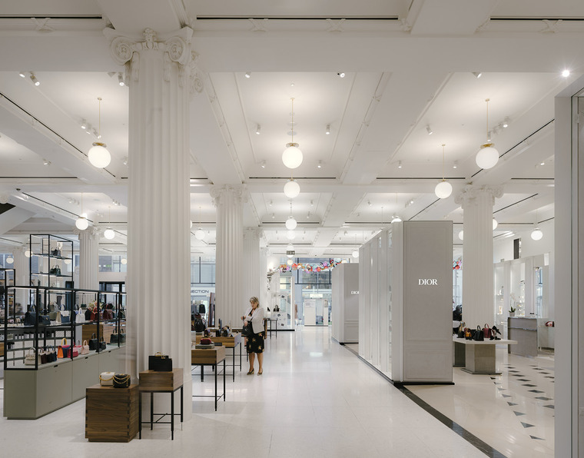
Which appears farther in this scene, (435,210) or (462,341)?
(435,210)

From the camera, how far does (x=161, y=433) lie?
5.54 meters

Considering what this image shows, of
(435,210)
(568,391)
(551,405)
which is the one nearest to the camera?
(568,391)

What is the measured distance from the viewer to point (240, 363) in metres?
11.1

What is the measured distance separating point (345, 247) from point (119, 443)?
25244mm

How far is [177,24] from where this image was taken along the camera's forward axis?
5.72m

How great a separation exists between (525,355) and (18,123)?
13792 millimetres

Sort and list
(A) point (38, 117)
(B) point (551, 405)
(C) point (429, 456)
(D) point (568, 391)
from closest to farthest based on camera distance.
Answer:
(D) point (568, 391), (C) point (429, 456), (B) point (551, 405), (A) point (38, 117)

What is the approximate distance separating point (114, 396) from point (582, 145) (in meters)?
4.73

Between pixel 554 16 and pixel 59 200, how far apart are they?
51.4 feet

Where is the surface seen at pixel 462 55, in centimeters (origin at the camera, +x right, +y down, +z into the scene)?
(215, -218, 641)

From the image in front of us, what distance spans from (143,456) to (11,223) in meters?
16.2

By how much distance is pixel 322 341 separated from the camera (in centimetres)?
1888

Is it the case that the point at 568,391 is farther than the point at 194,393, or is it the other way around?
the point at 194,393

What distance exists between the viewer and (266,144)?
1170 centimetres

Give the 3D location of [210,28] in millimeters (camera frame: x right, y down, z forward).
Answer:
(-957, -2341, 5969)

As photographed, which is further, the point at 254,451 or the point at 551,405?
the point at 551,405

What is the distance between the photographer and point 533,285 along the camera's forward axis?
18234mm

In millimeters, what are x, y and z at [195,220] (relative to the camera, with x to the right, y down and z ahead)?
(-4115, -344, 21781)

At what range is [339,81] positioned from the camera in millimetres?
8164

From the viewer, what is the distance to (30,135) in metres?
9.53

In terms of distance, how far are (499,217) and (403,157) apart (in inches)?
332

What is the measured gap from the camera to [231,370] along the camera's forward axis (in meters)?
10.9
